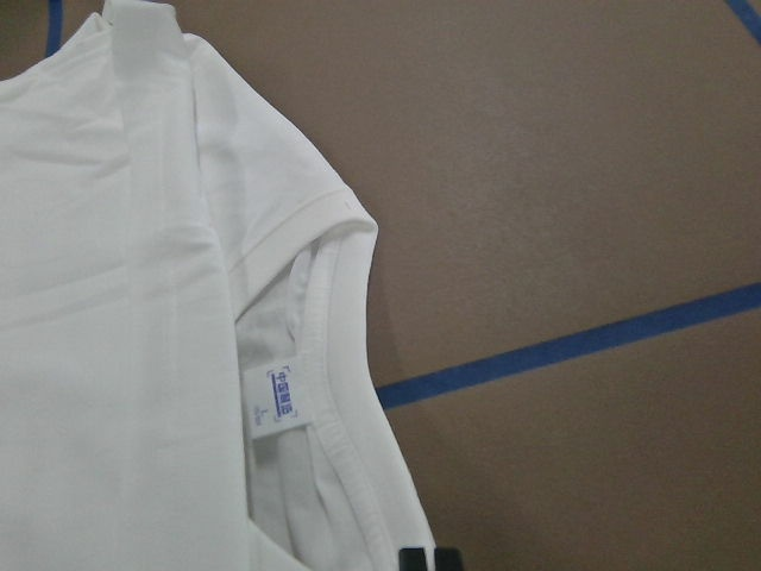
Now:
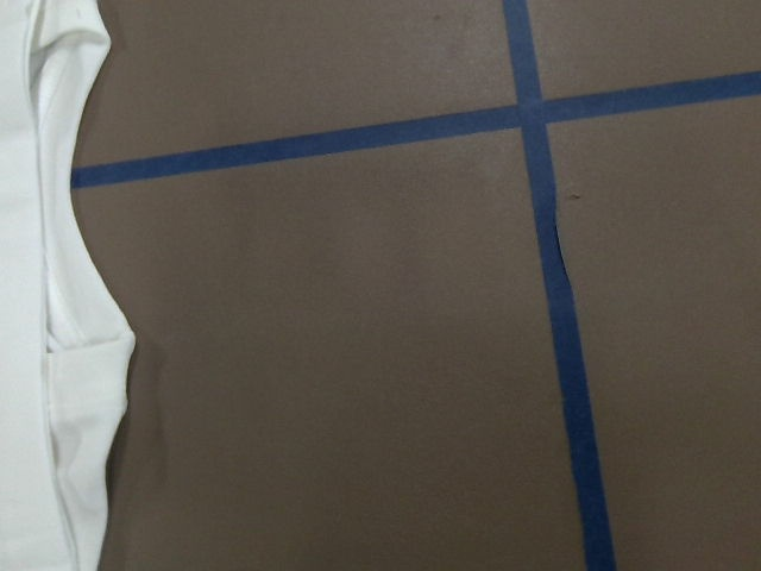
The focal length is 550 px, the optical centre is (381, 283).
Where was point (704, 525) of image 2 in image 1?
out of view
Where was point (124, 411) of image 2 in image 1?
out of view
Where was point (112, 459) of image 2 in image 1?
out of view
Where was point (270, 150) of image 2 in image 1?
[675, 319]
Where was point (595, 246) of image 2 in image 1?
out of view
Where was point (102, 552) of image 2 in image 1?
out of view
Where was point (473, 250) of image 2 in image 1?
out of view
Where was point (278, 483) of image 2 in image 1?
out of view
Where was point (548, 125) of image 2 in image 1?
out of view
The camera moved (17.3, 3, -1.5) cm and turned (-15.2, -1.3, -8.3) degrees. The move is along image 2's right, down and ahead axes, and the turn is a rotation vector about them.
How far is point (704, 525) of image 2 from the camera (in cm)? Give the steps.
Same point in image 1: out of view, so can't triangulate
Depth ≈ 18.5 cm
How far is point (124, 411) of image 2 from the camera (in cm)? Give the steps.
Same point in image 1: out of view, so can't triangulate
Depth ≈ 21.3 cm
